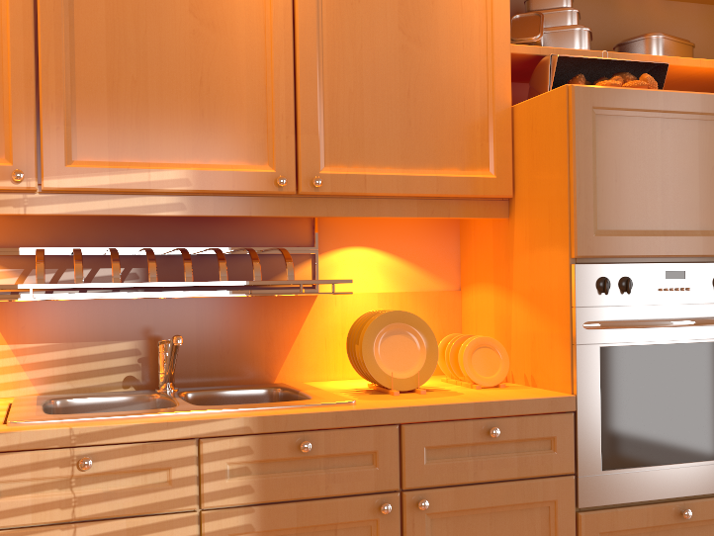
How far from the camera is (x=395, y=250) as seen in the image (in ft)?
8.50

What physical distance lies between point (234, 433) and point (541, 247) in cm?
92

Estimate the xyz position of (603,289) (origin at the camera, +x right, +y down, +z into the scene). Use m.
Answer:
(0.59, 0.05, 2.11)

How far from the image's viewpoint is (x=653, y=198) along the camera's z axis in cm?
219

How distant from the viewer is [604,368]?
2126 millimetres

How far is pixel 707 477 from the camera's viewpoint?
2213mm

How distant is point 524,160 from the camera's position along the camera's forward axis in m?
2.31

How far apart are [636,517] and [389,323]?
76 centimetres

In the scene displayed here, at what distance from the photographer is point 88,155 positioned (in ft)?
6.54

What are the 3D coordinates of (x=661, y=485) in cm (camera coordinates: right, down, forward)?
(75, 54, 217)

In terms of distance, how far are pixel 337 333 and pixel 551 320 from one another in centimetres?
63

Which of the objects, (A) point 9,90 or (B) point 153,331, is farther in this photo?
(B) point 153,331

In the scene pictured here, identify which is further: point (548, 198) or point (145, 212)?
point (548, 198)

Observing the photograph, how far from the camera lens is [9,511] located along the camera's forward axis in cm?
166

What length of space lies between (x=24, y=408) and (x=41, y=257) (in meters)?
0.35

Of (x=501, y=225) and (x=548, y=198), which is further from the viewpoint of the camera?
(x=501, y=225)

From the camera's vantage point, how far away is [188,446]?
1776mm

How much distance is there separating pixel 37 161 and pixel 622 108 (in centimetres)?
138

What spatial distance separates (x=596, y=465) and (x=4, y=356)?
150 cm

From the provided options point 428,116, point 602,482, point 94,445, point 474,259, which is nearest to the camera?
point 94,445

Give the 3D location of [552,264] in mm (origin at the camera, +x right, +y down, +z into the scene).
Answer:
(482, -8, 2185)

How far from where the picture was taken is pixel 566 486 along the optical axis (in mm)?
2071

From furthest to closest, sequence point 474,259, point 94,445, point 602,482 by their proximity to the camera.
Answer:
1. point 474,259
2. point 602,482
3. point 94,445
